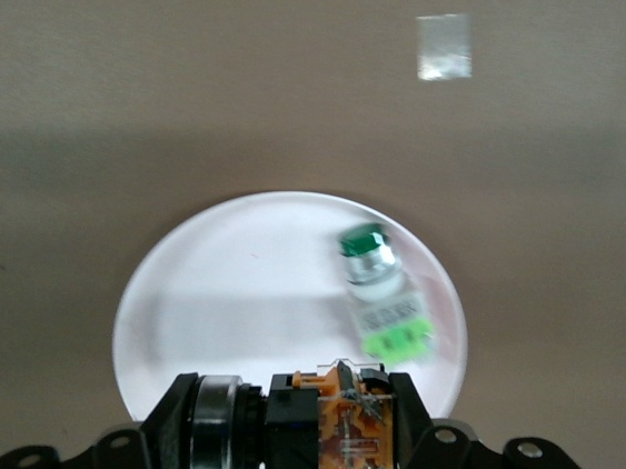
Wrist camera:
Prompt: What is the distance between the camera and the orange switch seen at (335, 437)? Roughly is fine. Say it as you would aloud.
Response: thirteen centimetres

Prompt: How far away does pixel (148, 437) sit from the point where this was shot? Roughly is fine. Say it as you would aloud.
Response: twelve centimetres

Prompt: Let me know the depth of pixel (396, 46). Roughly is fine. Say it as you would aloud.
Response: twenty centimetres

